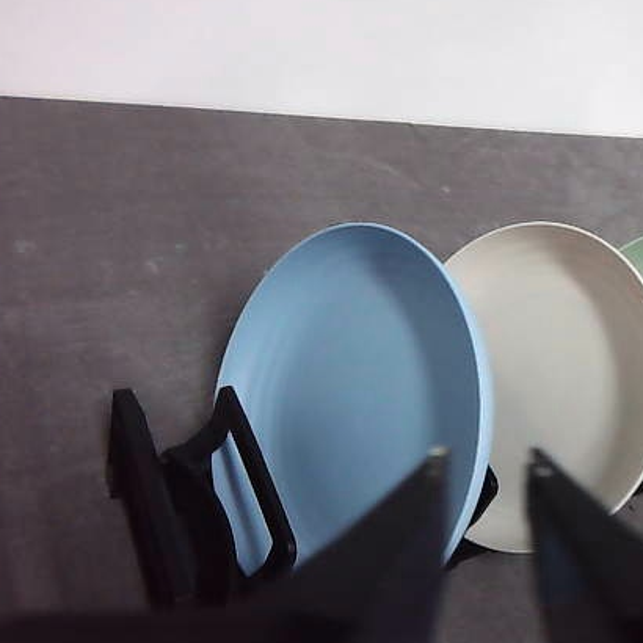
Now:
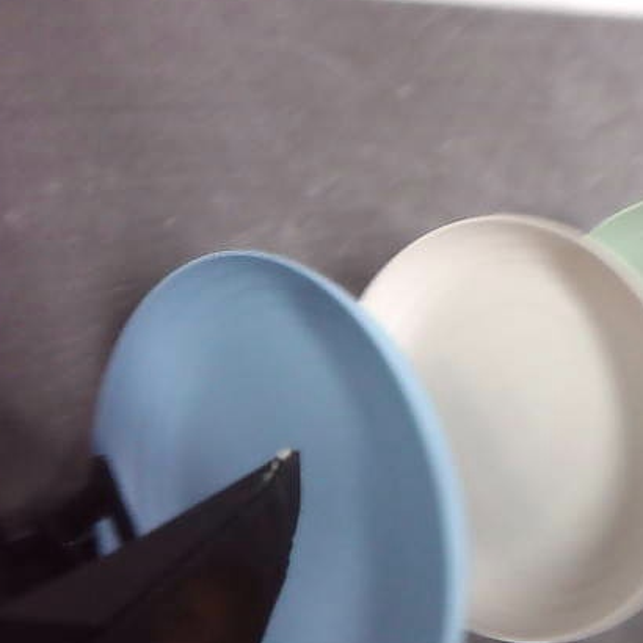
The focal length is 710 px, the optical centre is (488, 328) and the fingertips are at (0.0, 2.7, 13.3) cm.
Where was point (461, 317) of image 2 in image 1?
[496, 313]
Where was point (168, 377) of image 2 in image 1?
[277, 339]
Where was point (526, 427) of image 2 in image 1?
[543, 395]
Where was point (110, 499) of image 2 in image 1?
[234, 417]
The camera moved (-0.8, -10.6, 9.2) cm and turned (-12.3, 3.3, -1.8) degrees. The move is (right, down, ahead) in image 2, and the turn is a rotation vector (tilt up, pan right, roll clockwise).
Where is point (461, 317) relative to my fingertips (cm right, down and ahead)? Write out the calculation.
Same point in image 1: (496, 313)
Lens distortion: small
Corrected for the turn = (496, 313) rotated by (12.3, -3.3, 1.8) degrees = (458, 157)
Shift in y = 157 - 317 = -160 px
Pixels from centre = 157 - 328 = -171 px
Depth = (focal length × move down - pixels from centre × move ahead) / shift = (710 × (-10.6) - (-171) × 9.2) / (-160) = (-7526 - (-1573.2)) / (-160) = -5952.8 / (-160) = 37.2 cm
Right of the camera = (x - centre x) × depth / focal length = (461 - 488) × 37.2 / 710 = -1.4 cm
Down from the camera = (y - centre y) × depth / focal length = (317 - 328) × 37.2 / 710 = -0.6 cm
Offset = (right, down, depth) - fingertips = (-1.4, -0.6, 37.2) - (0.0, 2.7, 13.3) = (-1.4, -3.3, 23.9) cm
Between the fingers? no
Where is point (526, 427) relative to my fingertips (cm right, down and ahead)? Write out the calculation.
Same point in image 1: (543, 395)
Lens distortion: small
Corrected for the turn = (543, 395) rotated by (12.3, -3.3, 1.8) degrees = (502, 243)
Shift in y = 243 - 427 = -184 px
Pixels from centre = 243 - 328 = -85 px
Depth = (focal length × move down - pixels from centre × move ahead) / shift = (710 × (-10.6) - (-85) × 9.2) / (-184) = (-7526 - (-782)) / (-184) = -6744 / (-184) = 36.7 cm
Right of the camera = (x - centre x) × depth / focal length = (526 - 488) × 36.7 / 710 = 2.0 cm
Down from the camera = (y - centre y) × depth / focal length = (427 - 328) × 36.7 / 710 = 5.1 cm
Offset = (right, down, depth) - fingertips = (2.0, 5.1, 36.7) - (0.0, 2.7, 13.3) = (2.0, 2.4, 23.4) cm
Between the fingers? no
